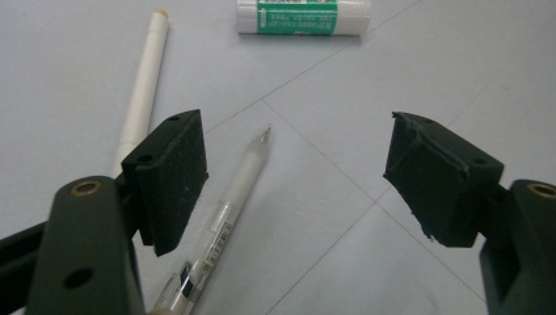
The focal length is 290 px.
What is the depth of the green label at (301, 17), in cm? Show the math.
Real size ≈ 5.6 cm
Edge pixels: (257, 17), (336, 17)
Apparent size = 336 - 257 = 79 px
Depth = focal length · real size / apparent size = 290 · 5.6 / 79 = 20.6 cm
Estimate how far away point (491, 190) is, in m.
0.073
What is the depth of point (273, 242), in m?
0.136
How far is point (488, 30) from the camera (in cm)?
24.0
